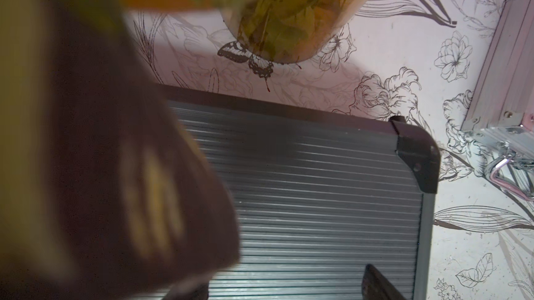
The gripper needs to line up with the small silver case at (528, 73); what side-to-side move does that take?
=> Estimate: 28.0 cm right.
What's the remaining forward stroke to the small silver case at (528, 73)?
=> Close to 19.2 cm.
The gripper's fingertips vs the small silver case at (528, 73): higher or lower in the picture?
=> The gripper's fingertips are lower in the picture.
